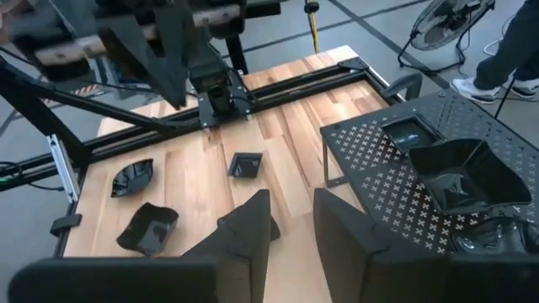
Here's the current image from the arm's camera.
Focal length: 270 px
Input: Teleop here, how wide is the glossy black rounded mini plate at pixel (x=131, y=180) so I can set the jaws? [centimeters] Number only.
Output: 8.7
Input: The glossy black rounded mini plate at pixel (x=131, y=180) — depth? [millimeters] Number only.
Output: 568
